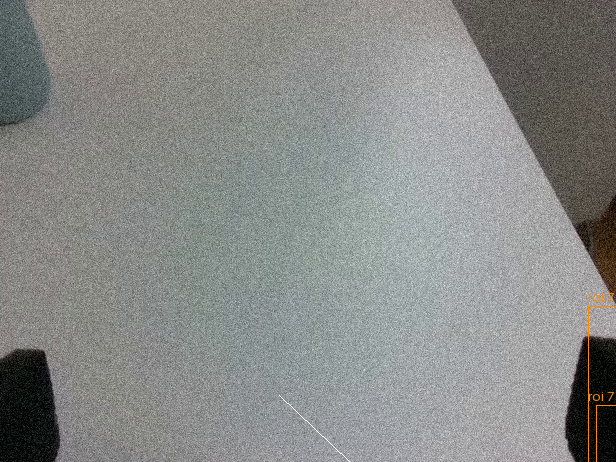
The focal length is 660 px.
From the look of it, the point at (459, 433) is 354 mm from the camera.
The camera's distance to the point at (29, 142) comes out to 455 mm.
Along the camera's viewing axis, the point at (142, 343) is 367 mm out.
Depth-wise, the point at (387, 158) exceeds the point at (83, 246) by 74 mm.
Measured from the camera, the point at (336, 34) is 568 mm away.
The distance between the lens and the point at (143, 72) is 512 mm.
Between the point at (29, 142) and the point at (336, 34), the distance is 264 mm.
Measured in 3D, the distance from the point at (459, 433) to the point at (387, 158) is 204 mm.
